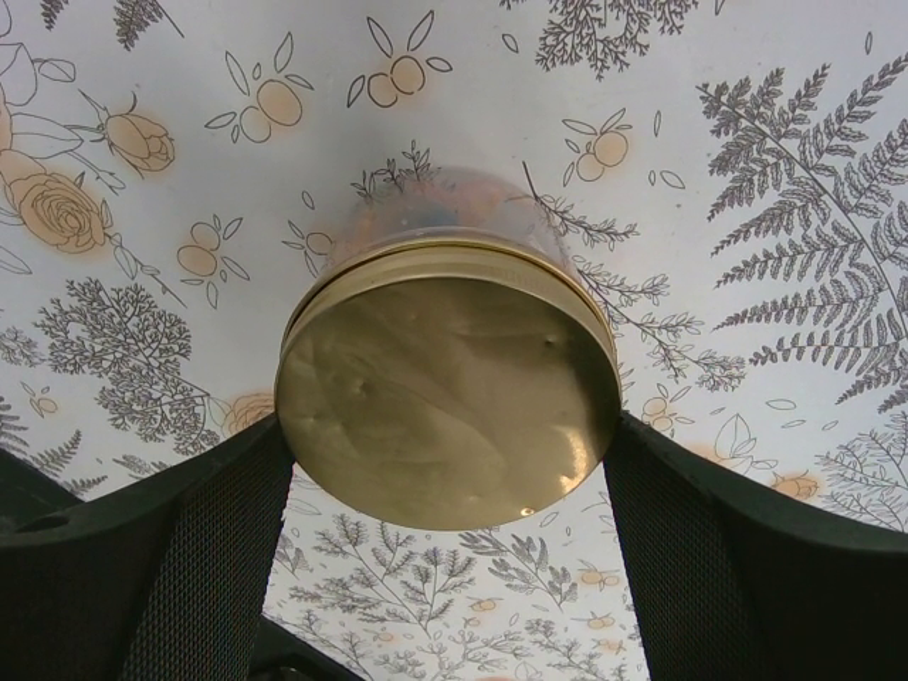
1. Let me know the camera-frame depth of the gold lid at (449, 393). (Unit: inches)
Approx. 4.9 inches.
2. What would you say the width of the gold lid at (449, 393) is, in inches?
Approx. 3.0 inches.
